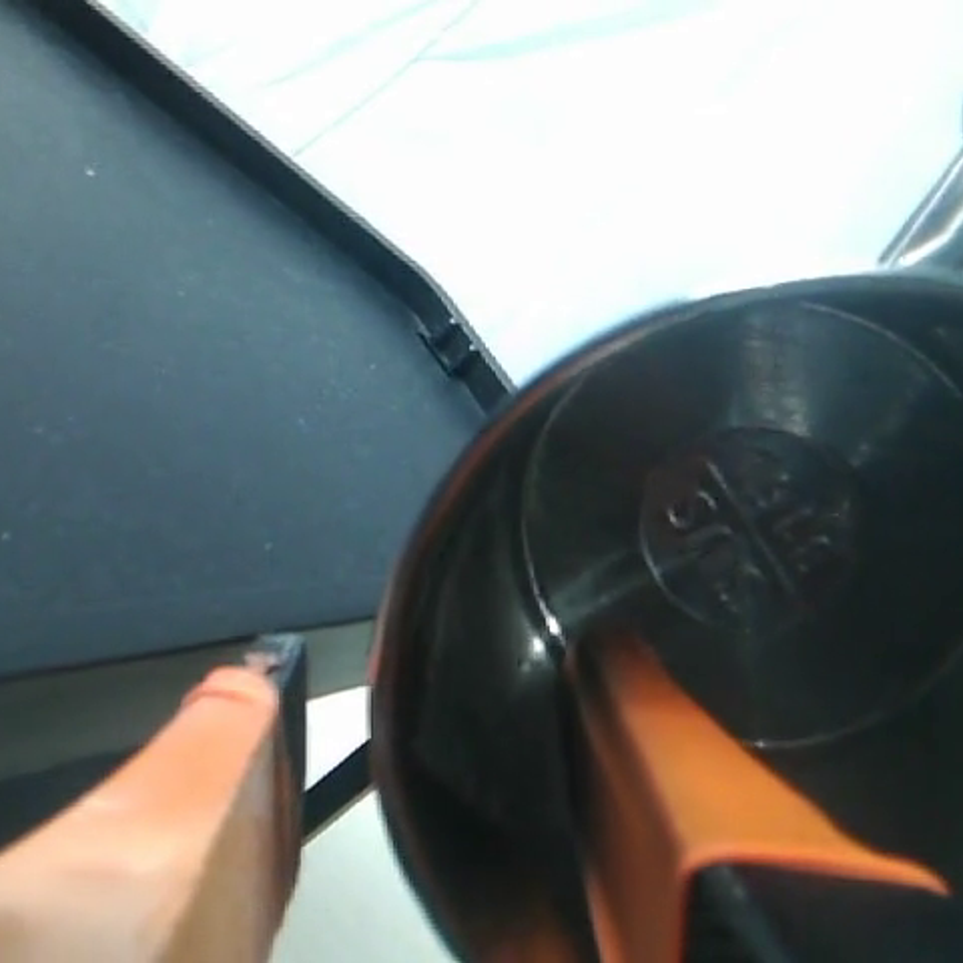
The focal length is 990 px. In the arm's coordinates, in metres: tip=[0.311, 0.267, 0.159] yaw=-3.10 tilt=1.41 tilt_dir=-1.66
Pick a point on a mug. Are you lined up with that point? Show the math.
Mug: at (755, 522)
Spot straight below the gripper: (446, 706)
Offset right in the picture ~ 0.022 m
Offset up in the picture ~ 0.018 m
Picture right, in the arm's axes = (cos(yaw), sin(yaw)) = (cos(-3.10), sin(-3.10)) = (-0.999, -0.042)
Picture up, in the arm's axes = (-sin(yaw), cos(yaw)) = (0.042, -0.999)
Move = offset right * picture right + offset up * picture up = 0.022 * (-0.999, -0.042) + 0.018 * (0.042, -0.999) = (-0.021, -0.019) m
New position = tip + move = (0.311, 0.267) + (-0.021, -0.019) = (0.290, 0.248) m
Length of the move = sqrt((-0.021)**2 + (-0.019)**2) = 0.028 m
Lined up (within 0.02 m)? 0.028 >= 0.02, so no
